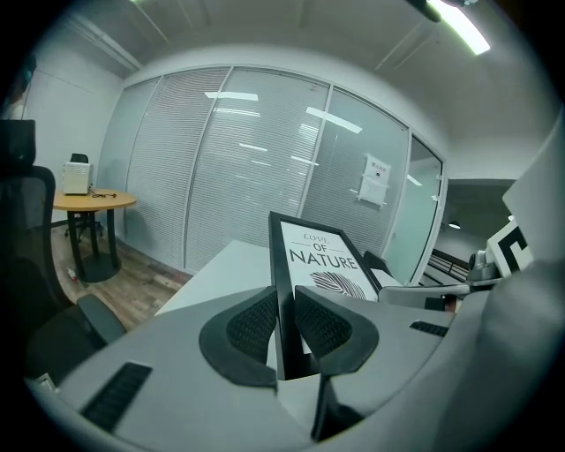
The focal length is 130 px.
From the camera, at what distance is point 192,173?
45.60 inches

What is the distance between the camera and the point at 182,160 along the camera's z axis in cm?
112.8

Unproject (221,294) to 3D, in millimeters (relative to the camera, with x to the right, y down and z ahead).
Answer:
(-172, 195, 325)

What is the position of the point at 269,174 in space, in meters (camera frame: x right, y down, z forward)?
(-0.128, -0.466, 1.204)

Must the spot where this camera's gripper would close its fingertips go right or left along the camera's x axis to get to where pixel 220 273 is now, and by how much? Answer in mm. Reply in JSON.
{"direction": "left", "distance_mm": 221}

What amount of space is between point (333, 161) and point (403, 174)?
955mm

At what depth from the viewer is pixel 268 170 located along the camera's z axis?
1197 mm

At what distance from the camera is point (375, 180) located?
1243 mm

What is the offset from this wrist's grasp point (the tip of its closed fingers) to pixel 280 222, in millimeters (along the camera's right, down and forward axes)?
(-12, -55, 63)

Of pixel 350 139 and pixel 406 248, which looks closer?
pixel 350 139

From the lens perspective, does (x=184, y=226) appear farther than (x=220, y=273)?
Yes

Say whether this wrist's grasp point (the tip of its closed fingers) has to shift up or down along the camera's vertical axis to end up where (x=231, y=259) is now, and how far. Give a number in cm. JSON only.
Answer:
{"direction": "down", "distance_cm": 9.3}

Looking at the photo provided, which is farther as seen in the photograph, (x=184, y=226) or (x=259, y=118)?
(x=184, y=226)

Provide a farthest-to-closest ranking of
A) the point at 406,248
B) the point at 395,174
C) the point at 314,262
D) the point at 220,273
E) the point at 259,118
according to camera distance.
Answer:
the point at 406,248, the point at 395,174, the point at 259,118, the point at 220,273, the point at 314,262

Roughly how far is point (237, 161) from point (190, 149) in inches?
21.73

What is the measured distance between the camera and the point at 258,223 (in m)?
1.28

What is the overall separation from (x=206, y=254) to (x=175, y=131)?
4.681 ft

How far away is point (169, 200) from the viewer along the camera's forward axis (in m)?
1.20

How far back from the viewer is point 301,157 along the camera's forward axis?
1.18 m

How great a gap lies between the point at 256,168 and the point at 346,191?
914mm

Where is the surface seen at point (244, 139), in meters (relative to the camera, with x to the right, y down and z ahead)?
(-0.376, -0.808, 1.132)

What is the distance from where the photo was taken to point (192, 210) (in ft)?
4.06

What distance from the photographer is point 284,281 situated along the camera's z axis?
117 mm

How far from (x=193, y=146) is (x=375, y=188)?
1972 millimetres

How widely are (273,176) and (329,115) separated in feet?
2.90

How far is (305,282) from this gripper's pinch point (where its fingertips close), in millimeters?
23

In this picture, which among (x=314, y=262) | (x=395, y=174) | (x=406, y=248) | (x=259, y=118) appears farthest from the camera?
(x=406, y=248)
